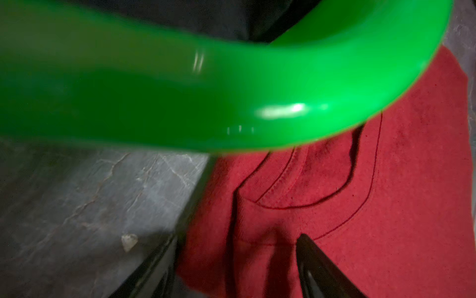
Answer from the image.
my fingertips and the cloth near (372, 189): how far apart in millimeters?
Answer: 108 mm
